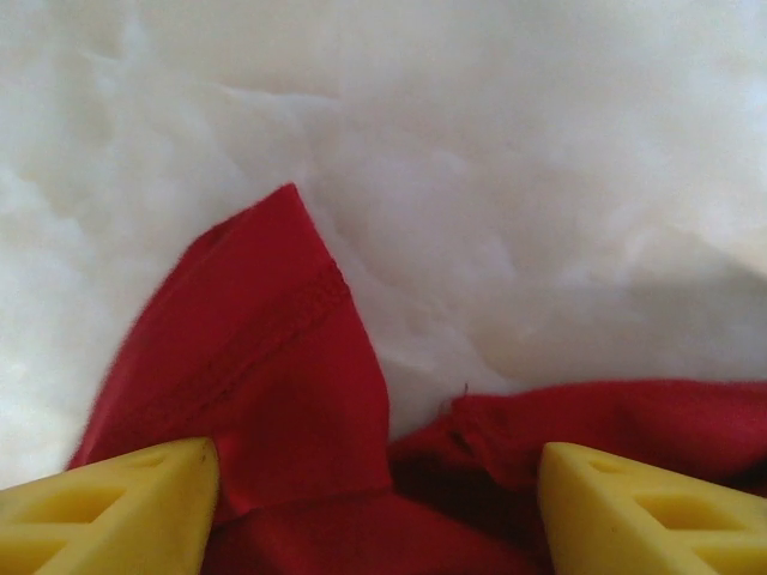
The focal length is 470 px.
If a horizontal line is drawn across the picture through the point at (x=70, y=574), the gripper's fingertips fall above it.
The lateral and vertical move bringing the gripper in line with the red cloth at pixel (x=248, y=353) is 2.5 centimetres to the left and 2.1 centimetres up.
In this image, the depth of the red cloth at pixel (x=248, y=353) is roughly 9.2 centimetres.
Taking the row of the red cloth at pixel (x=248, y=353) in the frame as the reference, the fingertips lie below it.
